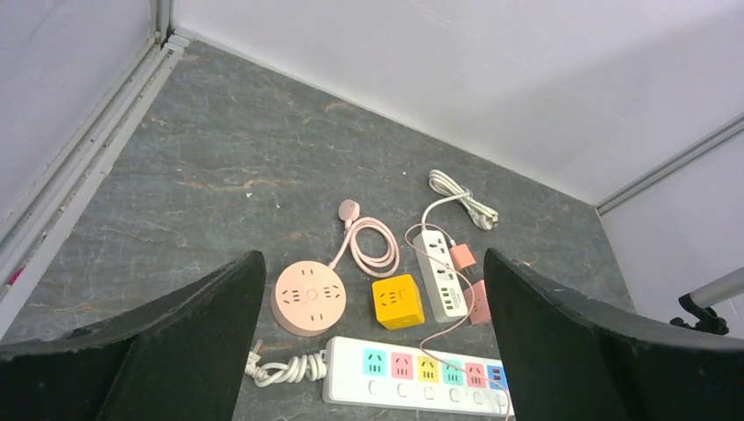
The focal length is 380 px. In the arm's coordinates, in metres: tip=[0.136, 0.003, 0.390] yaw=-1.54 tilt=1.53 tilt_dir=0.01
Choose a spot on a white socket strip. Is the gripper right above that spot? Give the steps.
White socket strip: at (386, 376)
Spot straight below the gripper: (228, 411)
Offset right in the image ≈ 0.188 m
Offset up in the image ≈ 0.049 m
Image right, in the arm's axes = (cos(yaw), sin(yaw)) = (cos(-1.54), sin(-1.54)) = (0.031, -1.000)
Image up, in the arm's axes = (-sin(yaw), cos(yaw)) = (1.000, 0.031)
Move = offset right · image right + offset up · image up = 0.188 · (0.031, -1.000) + 0.049 · (1.000, 0.031) = (0.055, -0.186) m
New position = tip + move = (0.136, 0.003) + (0.055, -0.186) = (0.191, -0.183) m
Length of the move = √(0.055² + (-0.186)²) = 0.194 m
Lined up (within 0.02 m)? 0.194 ≥ 0.02, so no
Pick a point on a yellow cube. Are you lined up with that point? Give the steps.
Yellow cube: at (398, 309)
Spot straight below the gripper: (228, 411)
Offset right in the image ≈ 0.190 m
Offset up in the image ≈ 0.130 m
Image right, in the arm's axes = (cos(yaw), sin(yaw)) = (cos(-1.54), sin(-1.54)) = (0.031, -1.000)
Image up, in the arm's axes = (-sin(yaw), cos(yaw)) = (1.000, 0.031)
Move = offset right · image right + offset up · image up = 0.190 · (0.031, -1.000) + 0.130 · (1.000, 0.031) = (0.136, -0.186) m
New position = tip + move = (0.136, 0.003) + (0.136, -0.186) = (0.272, -0.183) m
Length of the move = √(0.136² + (-0.186)²) = 0.230 m
Lined up (within 0.02 m)? 0.230 ≥ 0.02, so no
